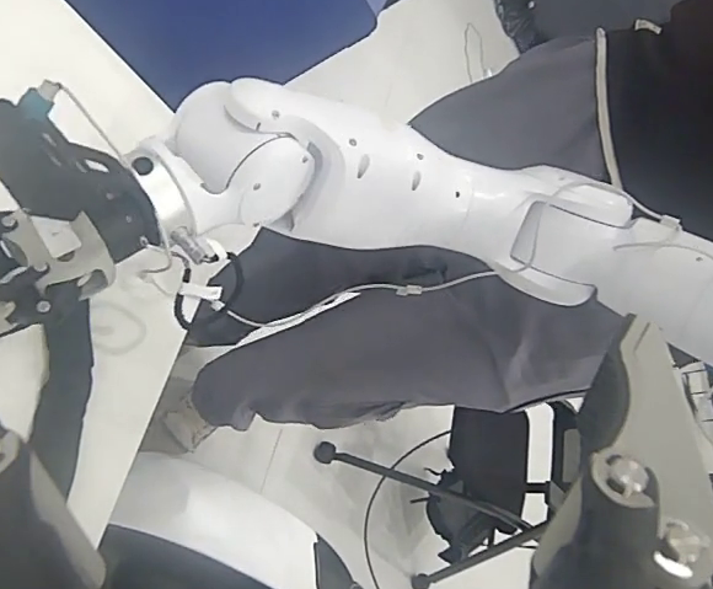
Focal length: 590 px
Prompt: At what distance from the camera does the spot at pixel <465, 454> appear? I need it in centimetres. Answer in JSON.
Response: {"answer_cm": 170.5}

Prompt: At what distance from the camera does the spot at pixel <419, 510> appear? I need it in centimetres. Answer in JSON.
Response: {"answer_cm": 203.0}

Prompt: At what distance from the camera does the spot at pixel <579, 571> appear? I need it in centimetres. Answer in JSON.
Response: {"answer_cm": 7.7}

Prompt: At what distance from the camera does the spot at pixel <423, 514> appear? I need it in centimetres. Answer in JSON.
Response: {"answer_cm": 204.2}

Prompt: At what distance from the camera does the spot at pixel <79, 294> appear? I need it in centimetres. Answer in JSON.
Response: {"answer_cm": 37.4}

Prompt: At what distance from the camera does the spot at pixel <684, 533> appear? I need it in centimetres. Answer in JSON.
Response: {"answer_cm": 8.6}

